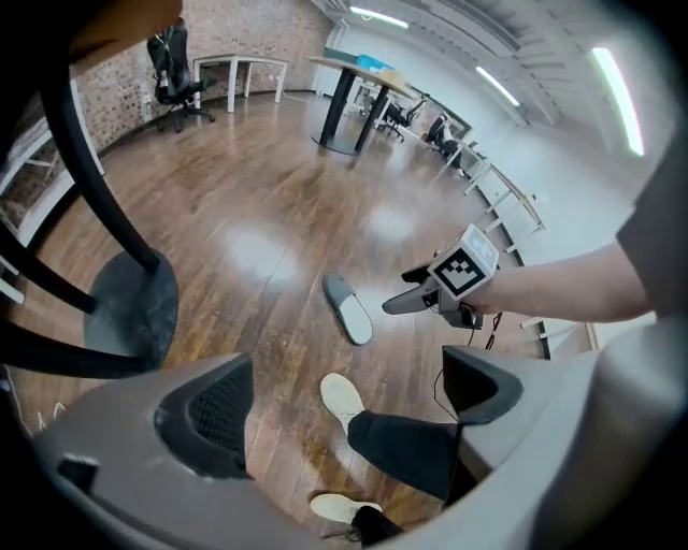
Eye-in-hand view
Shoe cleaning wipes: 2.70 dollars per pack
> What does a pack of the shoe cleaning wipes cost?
2.70 dollars
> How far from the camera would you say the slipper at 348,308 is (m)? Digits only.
0.658
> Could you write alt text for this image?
Fisheye view of a brick-walled room with a slipper on the wooden floor between a gripper's jaws and a gloved hand.
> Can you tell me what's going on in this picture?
A wide-angle view from a gripper looks down on a wooden floor with a slipper on it, a person's feet and a gloved hand wearing a marker cube, with tables and office chairs in the room beyond.
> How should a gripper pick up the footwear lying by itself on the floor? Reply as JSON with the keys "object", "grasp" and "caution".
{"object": "slipper", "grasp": "close the jaws gently across its sides", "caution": "avoid squashing the soft upper"}
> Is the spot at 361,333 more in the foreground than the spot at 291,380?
No
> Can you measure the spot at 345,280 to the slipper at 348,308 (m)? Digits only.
0.151
